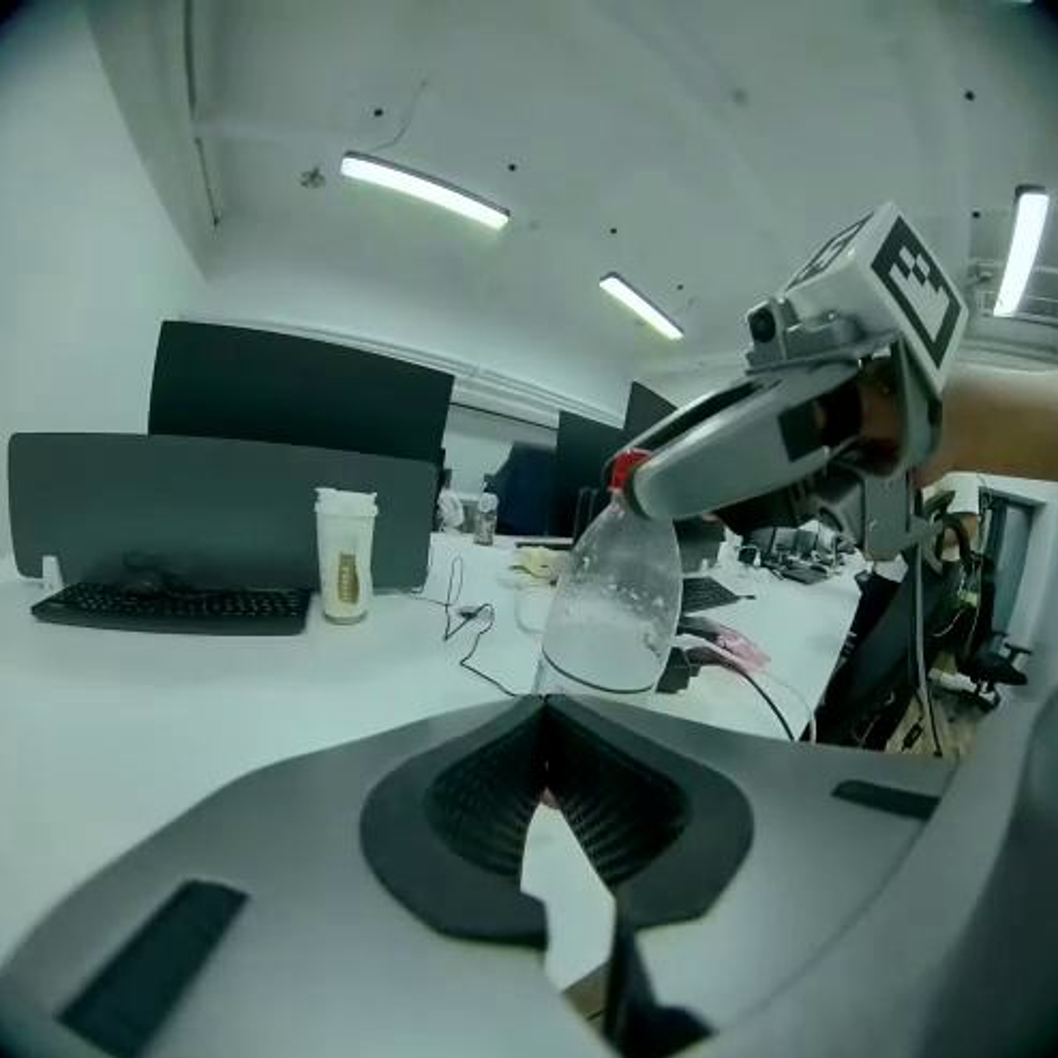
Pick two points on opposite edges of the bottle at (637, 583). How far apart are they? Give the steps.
Physical size ≈ 5.7 cm
Edge pixels: (566, 565), (680, 594)
Apparent size = √((680 − 566)² + (594 − 565)²) = 118 px
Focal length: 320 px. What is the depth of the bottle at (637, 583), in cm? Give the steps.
Depth = focal length × physical size / apparent size = 320 × 5.7 / 118 = 15.5 cm
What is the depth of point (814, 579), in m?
1.370
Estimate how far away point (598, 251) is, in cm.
232.8
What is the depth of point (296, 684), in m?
0.286
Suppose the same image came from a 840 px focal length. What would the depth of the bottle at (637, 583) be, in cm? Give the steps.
Depth = focal length × physical size / apparent size = 840 × 5.7 / 118 = 40.6 cm
